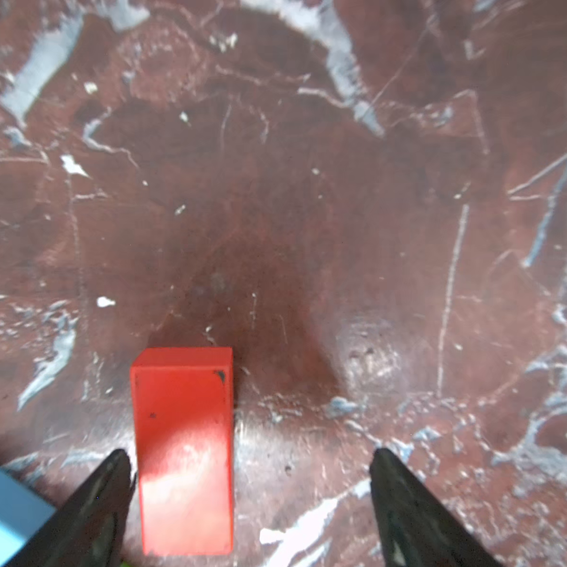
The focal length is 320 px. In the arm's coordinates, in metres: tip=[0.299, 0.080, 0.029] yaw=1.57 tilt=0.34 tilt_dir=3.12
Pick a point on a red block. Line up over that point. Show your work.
Red block: at (178, 378)
Where the gripper would land: (251, 427)
Error right in the picture ≈ -0.022 m
Error up in the picture ≈ 0.024 m
Picture right, in the arm's axes = (cos(yaw), sin(yaw)) = (cos(1.57), sin(1.57)) = (0.001, 1.000)
Picture up, in the arm's axes = (-sin(yaw), cos(yaw)) = (-1.000, 0.001)
Move = error right · picture right + error up · picture up = -0.022 · (0.001, 1.000) + 0.024 · (-1.000, 0.001) = (-0.024, -0.022) m
Goal = tip + move = (0.299, 0.080) + (-0.024, -0.022) = (0.275, 0.058) m
Length of the move = √((-0.024)² + (-0.022)²) = 0.033 m
Lined up before moving (within 0.02 m)? 0.033 ≥ 0.02, so no
